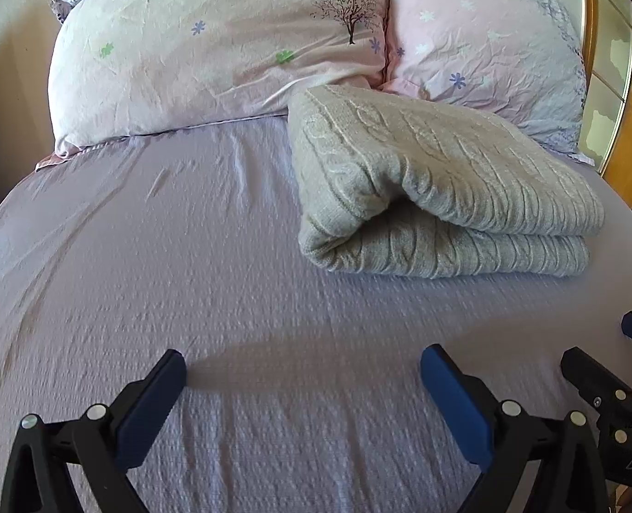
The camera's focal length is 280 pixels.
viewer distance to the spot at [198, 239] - 6.7 inches.
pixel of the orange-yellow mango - Not found.
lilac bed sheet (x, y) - [168, 258]
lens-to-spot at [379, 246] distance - 5.4 inches.
